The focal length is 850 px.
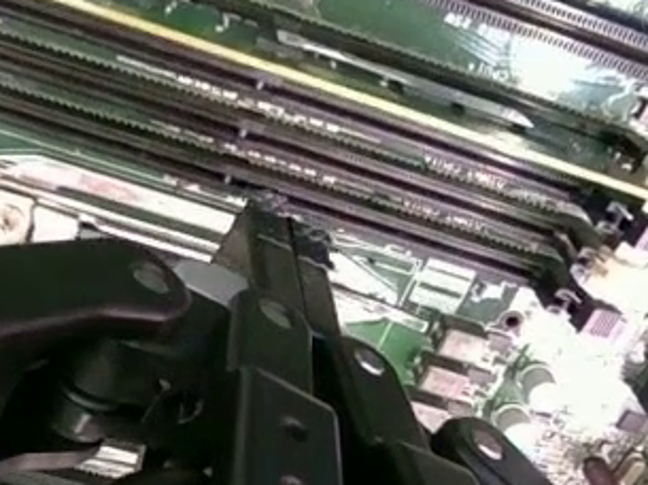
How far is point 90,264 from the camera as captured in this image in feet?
0.34

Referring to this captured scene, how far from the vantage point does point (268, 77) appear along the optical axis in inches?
6.42

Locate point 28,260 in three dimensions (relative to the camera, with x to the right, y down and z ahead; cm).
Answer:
(-3.5, 0.2, 9.8)

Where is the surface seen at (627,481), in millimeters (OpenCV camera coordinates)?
(75, 60, 218)

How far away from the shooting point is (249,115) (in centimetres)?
16.8

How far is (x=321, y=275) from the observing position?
143 millimetres

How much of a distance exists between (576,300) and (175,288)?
9.9 cm

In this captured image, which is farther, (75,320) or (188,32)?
(188,32)

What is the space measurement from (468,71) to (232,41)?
0.176 ft

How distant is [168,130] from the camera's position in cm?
17.0

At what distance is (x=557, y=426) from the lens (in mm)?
212

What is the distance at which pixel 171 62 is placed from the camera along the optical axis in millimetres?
161

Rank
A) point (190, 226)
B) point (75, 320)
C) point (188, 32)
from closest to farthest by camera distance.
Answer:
point (75, 320) → point (188, 32) → point (190, 226)

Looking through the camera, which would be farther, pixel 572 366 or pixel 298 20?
pixel 572 366

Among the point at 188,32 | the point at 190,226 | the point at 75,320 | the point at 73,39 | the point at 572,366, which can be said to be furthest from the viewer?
the point at 572,366

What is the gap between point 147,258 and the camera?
4.44 inches

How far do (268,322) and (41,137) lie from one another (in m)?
0.08

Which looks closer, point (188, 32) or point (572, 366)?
point (188, 32)

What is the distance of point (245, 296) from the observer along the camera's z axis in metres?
0.12

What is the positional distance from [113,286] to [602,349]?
13.6 cm

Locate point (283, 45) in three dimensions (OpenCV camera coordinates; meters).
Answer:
(-0.007, -0.032, 0.142)
